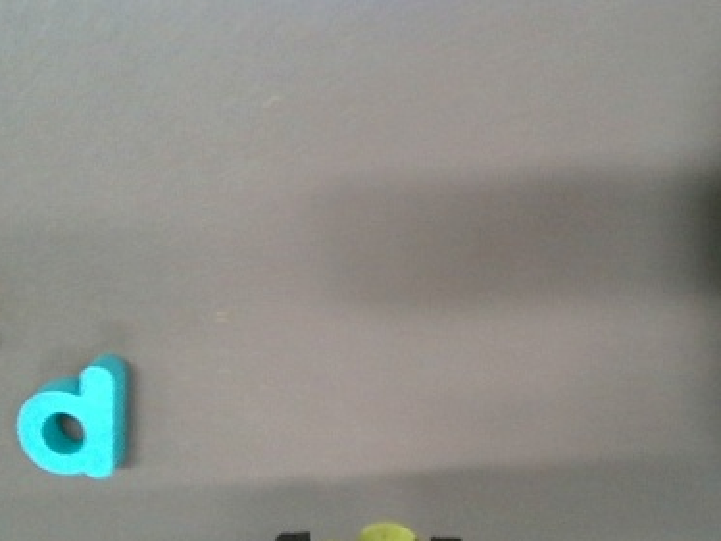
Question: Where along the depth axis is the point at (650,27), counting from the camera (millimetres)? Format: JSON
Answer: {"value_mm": 161}

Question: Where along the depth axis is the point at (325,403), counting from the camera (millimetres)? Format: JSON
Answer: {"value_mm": 192}

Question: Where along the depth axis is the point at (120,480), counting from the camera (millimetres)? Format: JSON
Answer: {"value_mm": 203}

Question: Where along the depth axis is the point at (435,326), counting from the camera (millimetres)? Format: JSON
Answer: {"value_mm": 183}

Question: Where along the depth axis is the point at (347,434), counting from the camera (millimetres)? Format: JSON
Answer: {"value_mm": 193}

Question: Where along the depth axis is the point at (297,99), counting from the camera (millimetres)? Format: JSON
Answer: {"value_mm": 172}

